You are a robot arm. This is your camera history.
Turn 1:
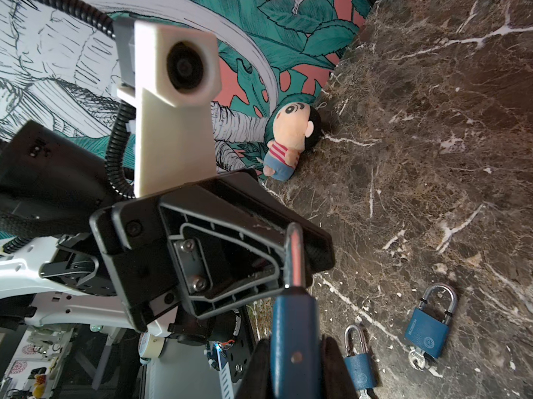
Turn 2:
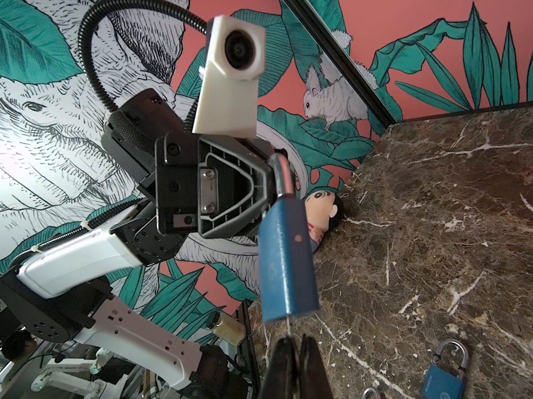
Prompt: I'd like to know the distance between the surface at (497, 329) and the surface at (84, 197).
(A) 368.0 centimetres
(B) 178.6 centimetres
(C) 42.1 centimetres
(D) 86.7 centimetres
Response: D

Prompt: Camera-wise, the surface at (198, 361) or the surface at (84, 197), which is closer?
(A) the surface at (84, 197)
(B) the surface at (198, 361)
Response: B

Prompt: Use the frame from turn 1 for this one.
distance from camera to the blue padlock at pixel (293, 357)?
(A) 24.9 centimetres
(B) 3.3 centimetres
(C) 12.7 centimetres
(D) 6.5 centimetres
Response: D

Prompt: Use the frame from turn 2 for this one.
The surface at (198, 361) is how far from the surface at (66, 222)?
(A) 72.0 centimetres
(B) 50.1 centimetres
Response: B

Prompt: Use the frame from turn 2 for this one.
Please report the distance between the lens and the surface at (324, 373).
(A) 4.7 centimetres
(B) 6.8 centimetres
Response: B

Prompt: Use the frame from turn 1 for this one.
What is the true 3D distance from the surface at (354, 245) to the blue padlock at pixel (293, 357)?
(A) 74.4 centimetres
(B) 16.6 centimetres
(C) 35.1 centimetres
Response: C

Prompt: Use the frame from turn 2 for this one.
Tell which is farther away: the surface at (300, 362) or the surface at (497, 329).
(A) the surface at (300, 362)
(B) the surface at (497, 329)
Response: B

